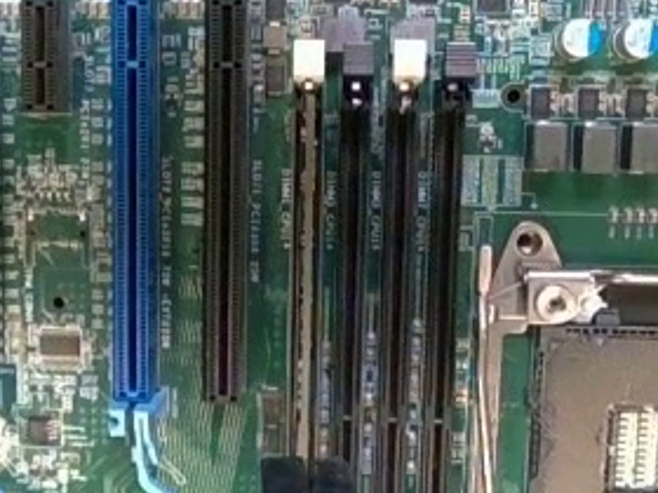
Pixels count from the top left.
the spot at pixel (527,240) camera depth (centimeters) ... 21.1
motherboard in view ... true
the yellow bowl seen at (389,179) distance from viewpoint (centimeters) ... not in the image
